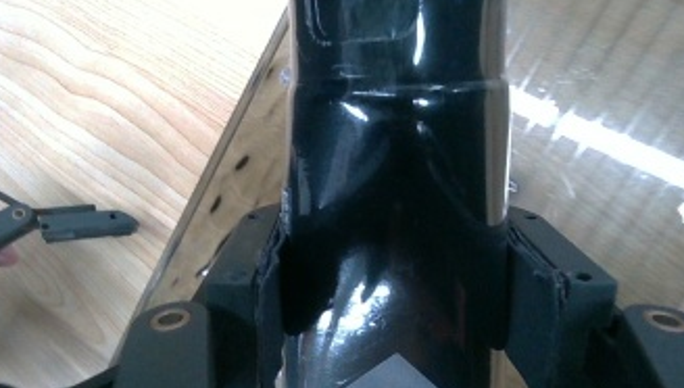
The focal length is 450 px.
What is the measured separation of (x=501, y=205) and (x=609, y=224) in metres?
0.115

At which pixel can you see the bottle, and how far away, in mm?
[399, 172], 74 mm

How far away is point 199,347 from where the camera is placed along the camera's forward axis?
60 millimetres

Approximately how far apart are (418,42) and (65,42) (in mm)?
265

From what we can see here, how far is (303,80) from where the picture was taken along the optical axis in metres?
0.078

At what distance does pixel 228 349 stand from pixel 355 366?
22 mm

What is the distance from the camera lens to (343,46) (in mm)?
74

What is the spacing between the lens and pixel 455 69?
0.240 feet

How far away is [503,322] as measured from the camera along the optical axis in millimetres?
83

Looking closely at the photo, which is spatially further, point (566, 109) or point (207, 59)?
point (207, 59)

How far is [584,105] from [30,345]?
0.326m

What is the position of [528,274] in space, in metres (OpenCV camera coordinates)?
(0.032, 0.014, 0.077)

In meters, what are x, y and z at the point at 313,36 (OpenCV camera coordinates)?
(-0.005, -0.026, 0.076)

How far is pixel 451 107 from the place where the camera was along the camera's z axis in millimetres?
73

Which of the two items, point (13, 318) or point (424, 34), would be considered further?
point (13, 318)

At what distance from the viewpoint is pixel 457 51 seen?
7.3 centimetres

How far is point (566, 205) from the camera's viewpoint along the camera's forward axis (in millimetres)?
174
